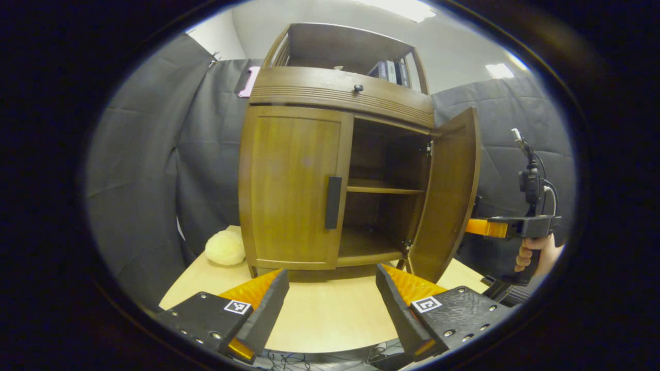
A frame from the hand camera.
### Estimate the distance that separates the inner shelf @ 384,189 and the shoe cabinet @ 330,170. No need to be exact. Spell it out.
Eighteen centimetres.

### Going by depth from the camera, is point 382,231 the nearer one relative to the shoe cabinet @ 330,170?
No.

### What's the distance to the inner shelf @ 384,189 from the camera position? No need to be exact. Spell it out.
Forty-seven centimetres.

